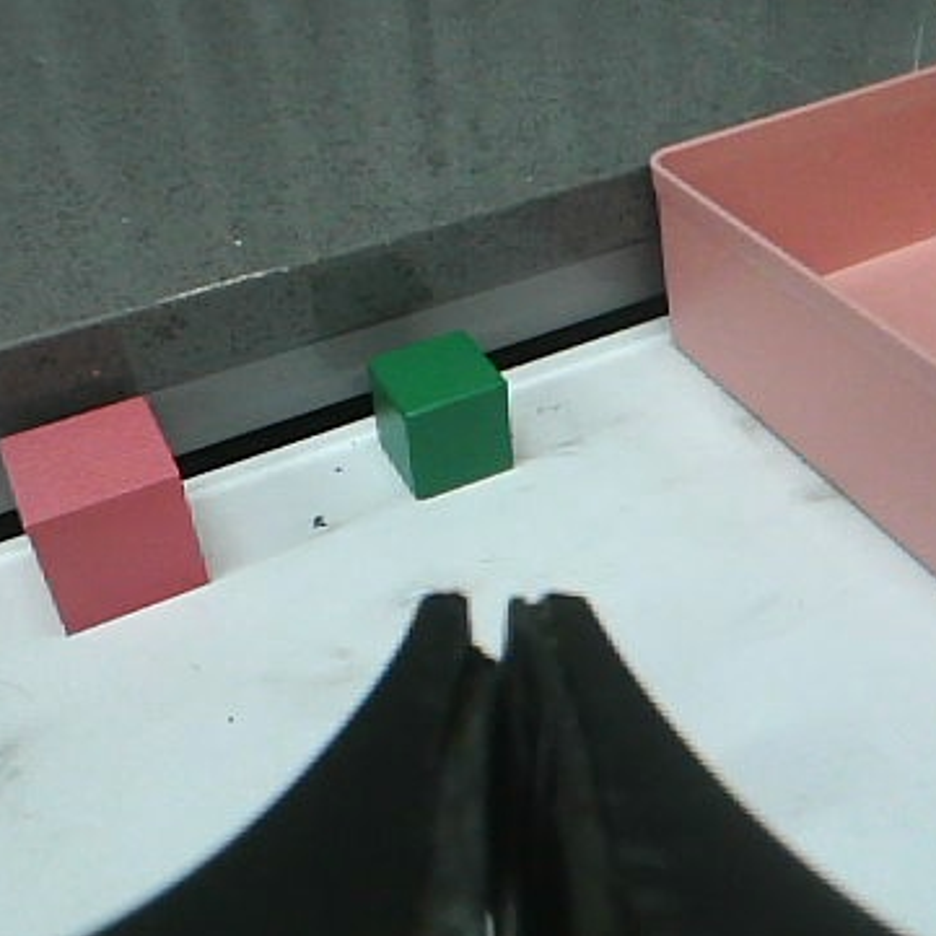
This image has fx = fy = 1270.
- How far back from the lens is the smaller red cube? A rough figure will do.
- Around 19in.
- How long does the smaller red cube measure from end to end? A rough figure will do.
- Around 3in.
